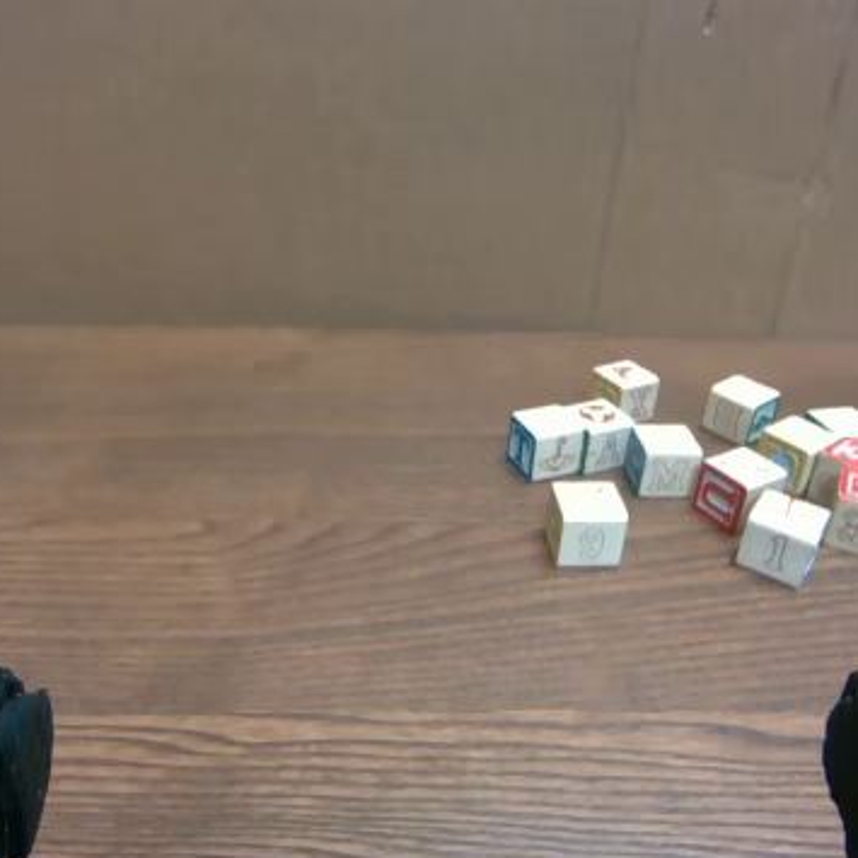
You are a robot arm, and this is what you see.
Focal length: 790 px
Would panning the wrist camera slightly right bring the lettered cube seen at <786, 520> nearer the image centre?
Yes
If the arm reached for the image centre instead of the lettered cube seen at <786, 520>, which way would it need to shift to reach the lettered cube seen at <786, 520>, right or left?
Right
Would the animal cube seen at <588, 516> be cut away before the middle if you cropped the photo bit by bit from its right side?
Yes
